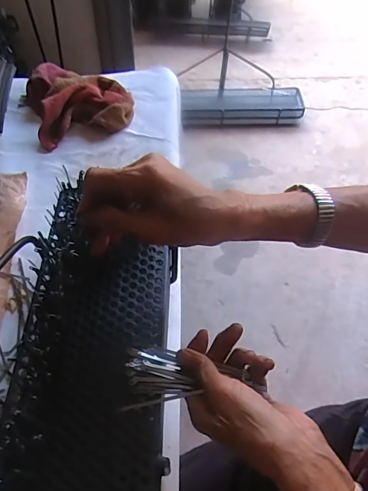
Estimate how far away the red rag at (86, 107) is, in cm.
72.3
